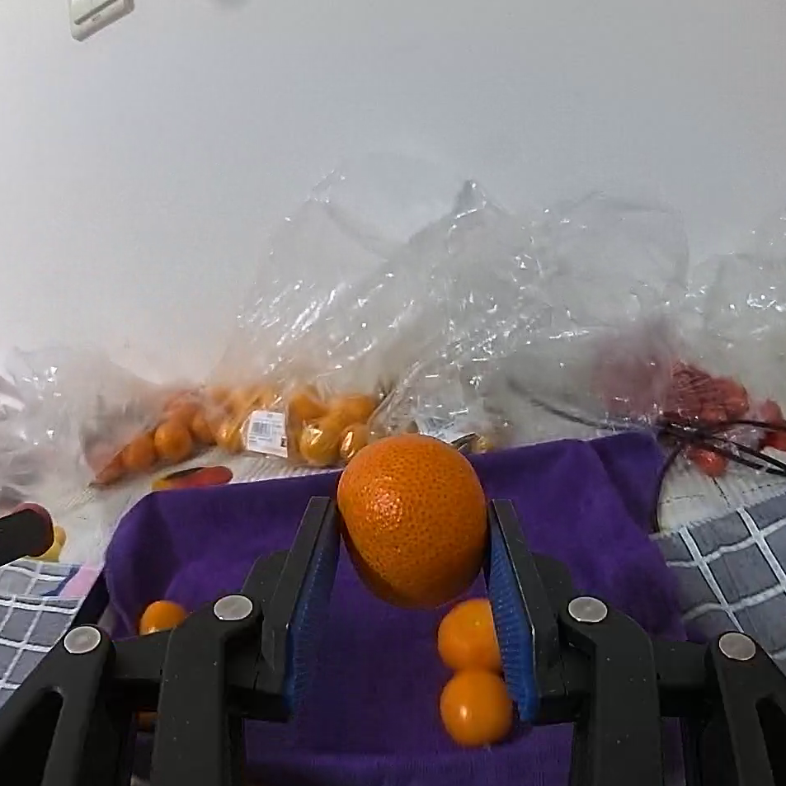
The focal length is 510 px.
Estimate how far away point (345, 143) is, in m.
0.414
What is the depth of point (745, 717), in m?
0.046
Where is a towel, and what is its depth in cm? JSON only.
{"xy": [366, 739], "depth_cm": 19.3}
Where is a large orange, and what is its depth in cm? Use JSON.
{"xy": [407, 497], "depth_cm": 10.3}
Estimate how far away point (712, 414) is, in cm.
32.6
